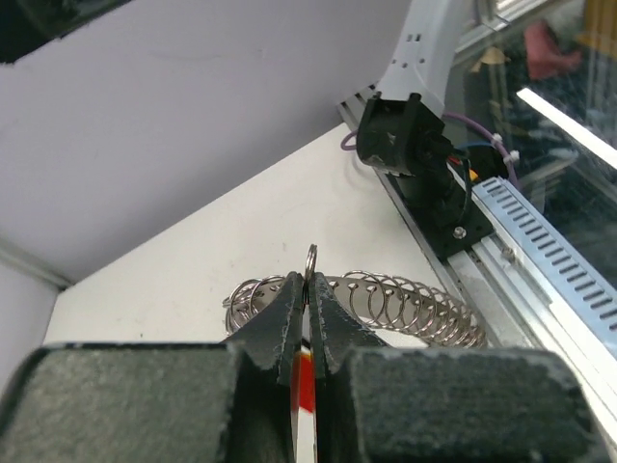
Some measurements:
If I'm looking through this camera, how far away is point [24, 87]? The camera is 57 centimetres from point [24, 87].
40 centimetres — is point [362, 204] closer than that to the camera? No.
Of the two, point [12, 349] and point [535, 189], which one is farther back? Point [12, 349] sits farther back.
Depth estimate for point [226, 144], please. Approximately 71 centimetres.
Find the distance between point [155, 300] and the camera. It's roughly 63 centimetres from the lens.
